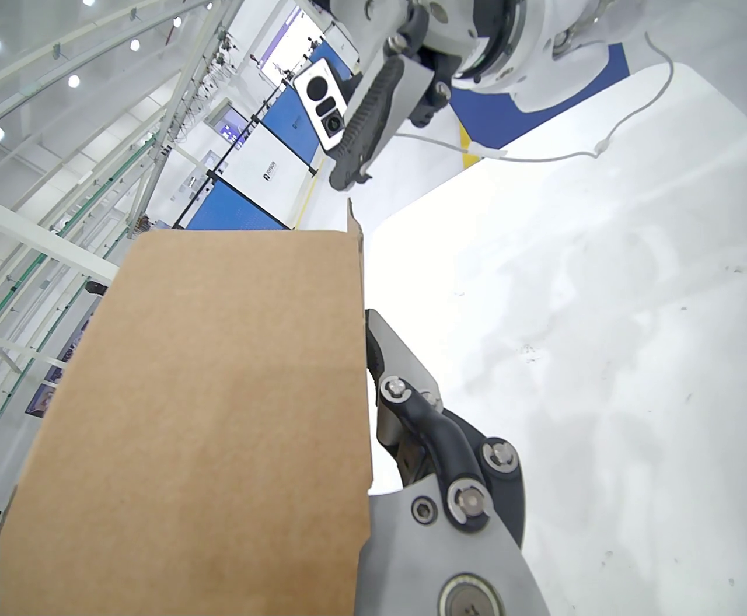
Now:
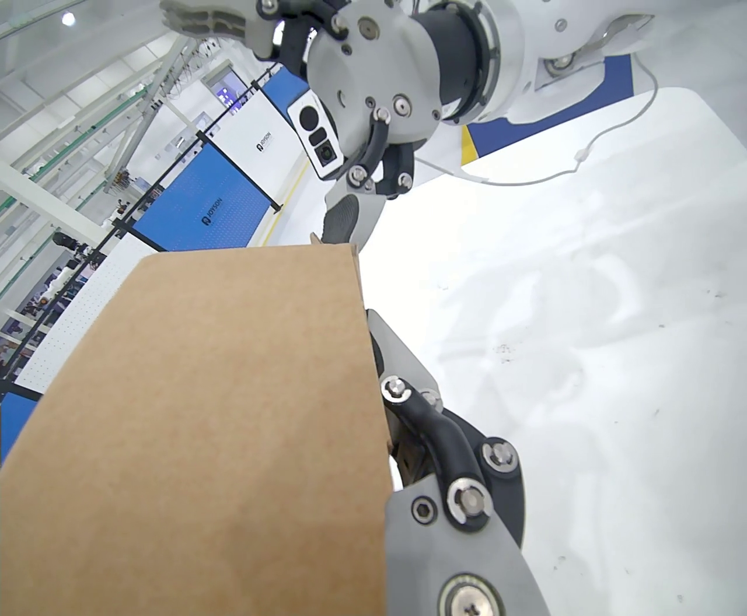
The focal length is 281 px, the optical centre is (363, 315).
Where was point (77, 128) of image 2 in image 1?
[96, 182]
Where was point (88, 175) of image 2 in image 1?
[111, 224]
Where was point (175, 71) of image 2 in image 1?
[179, 116]
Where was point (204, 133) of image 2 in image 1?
[213, 171]
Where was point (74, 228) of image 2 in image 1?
[103, 275]
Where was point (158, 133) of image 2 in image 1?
[171, 177]
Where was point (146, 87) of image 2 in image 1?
[154, 135]
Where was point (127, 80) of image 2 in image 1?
[136, 131]
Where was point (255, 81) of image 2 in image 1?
[255, 115]
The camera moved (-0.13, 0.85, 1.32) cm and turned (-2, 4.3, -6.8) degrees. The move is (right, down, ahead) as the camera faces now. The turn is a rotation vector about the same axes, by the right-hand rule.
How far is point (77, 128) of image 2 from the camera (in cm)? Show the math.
Match in image 1: (96, 182)
Lens distortion: too large to triangulate
Estimated depth ~ 399.4 cm
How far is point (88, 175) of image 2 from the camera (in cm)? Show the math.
Match in image 1: (111, 224)
Lens distortion: too large to triangulate
Estimated depth ~ 459.2 cm
